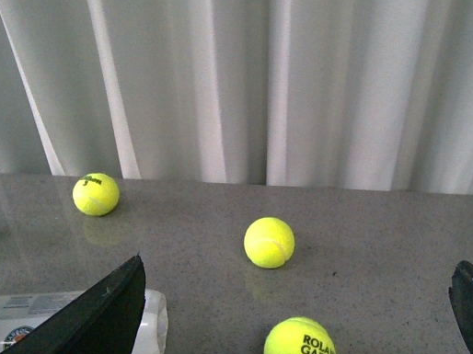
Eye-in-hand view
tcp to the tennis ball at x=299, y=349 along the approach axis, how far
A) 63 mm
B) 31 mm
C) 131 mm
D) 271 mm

C

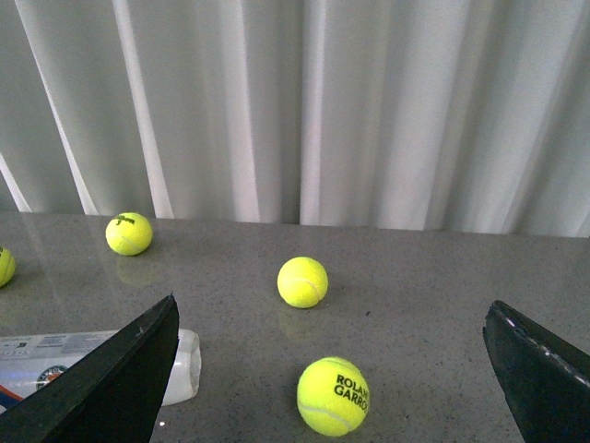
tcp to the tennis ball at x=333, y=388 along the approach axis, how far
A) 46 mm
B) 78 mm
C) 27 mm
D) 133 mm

D

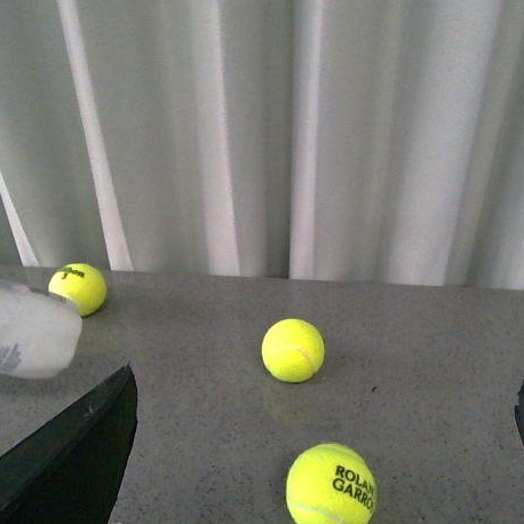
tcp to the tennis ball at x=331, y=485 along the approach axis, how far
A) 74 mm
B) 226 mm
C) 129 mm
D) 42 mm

C

